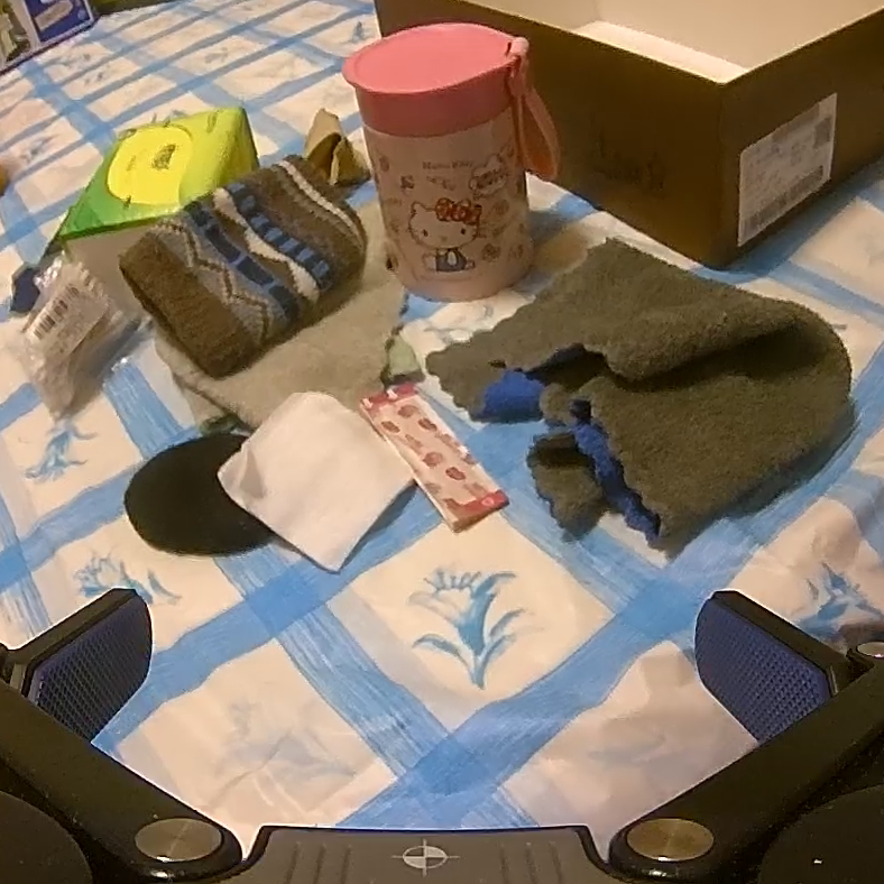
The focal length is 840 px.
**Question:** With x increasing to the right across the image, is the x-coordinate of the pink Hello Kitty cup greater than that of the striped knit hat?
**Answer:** yes

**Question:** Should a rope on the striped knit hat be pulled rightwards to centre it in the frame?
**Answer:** yes

